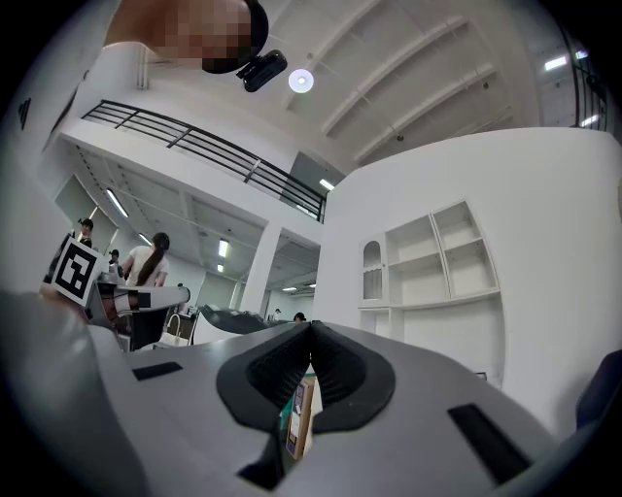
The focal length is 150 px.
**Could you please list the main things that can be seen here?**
Gripper jaws, a white shelving unit, a black-and-white marker, a dark balcony railing, ceiling lights and several people.

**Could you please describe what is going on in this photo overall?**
This is a fisheye view from a gripper, whose dark jaws meet near the bottom centre, inside a bright room with a high white ceiling. A white shelving unit stands against a white wall on the right, and a balcony with a dark railing runs along the upper left. A few people are in the background on the left, near a black-and-white square marker.

**Please tell me the depth of the hutch at (x=431, y=257) as seen from the camera.**
0.84 metres.

**what depth is point (x=313, y=150) at**
3.40 metres.

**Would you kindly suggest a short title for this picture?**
Gripper's View of a Bright White Room

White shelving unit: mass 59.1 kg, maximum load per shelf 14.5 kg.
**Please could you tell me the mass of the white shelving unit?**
59.1 kg

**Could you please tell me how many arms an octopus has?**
An octopus has eight arms.

